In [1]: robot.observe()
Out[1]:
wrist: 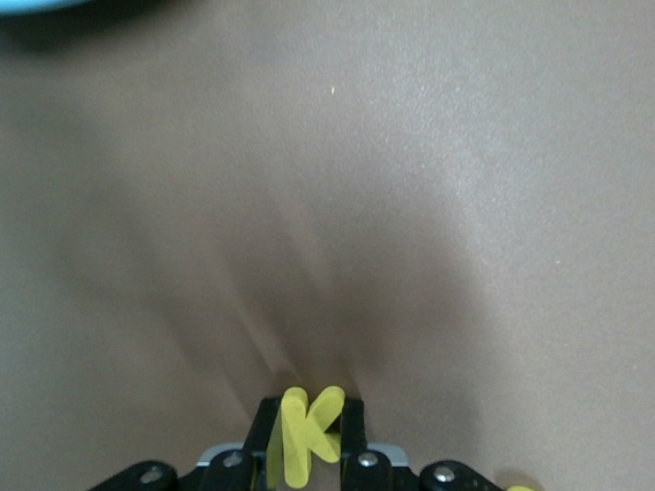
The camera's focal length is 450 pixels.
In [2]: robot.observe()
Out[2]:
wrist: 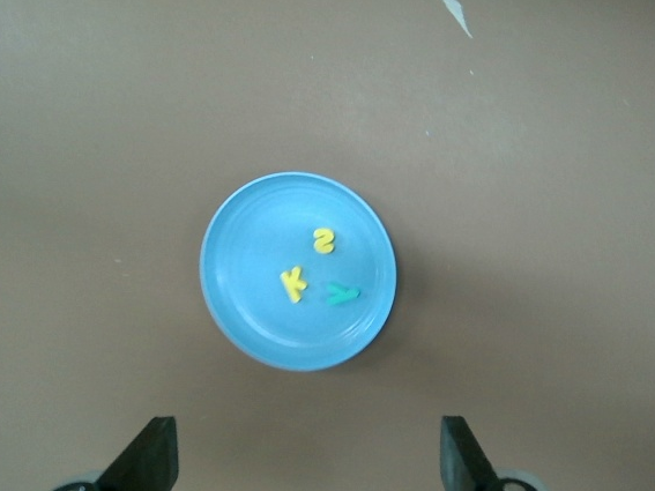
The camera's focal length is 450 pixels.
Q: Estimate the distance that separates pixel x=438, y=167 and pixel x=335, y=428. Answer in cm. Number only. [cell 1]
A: 9.4
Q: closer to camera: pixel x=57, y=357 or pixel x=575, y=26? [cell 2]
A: pixel x=575, y=26
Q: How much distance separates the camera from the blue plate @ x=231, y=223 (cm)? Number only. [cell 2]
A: 45.2
